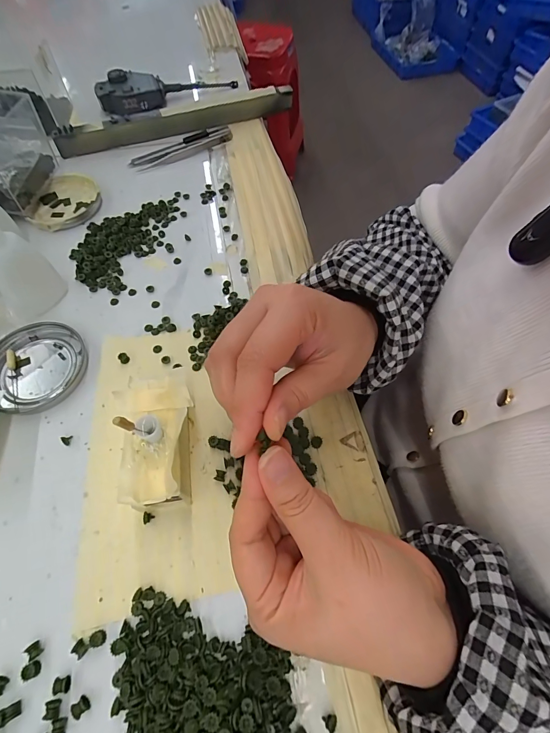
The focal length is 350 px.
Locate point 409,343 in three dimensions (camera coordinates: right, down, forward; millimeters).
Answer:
(90, -16, 237)

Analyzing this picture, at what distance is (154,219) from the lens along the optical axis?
359 mm

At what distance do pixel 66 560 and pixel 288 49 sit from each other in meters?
1.750

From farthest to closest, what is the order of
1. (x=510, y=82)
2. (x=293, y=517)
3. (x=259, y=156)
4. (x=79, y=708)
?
(x=510, y=82) > (x=259, y=156) > (x=79, y=708) > (x=293, y=517)

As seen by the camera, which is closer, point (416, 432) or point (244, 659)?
point (244, 659)

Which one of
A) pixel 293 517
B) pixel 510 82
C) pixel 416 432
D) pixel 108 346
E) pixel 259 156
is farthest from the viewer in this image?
pixel 510 82

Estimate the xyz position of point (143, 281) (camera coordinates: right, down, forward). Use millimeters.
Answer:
(-123, -79, 318)

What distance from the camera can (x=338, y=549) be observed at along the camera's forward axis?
5.87 inches

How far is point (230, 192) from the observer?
0.379m

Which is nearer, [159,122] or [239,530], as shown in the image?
[239,530]

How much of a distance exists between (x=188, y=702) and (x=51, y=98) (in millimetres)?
651

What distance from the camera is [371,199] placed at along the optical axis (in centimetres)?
189.5

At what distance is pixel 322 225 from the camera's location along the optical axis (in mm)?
1833

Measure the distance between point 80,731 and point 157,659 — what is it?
47mm

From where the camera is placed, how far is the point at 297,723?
0.590 ft

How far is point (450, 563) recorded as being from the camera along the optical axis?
0.179m

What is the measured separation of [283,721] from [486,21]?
9.411 ft

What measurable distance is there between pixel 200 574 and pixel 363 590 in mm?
110

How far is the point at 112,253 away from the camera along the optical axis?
0.330 m

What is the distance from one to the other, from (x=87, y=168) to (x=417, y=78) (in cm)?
257.0

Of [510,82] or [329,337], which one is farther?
[510,82]

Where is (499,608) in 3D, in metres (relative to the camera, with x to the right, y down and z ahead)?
(0.091, 0.098, 0.145)

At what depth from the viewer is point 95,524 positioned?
0.222 metres
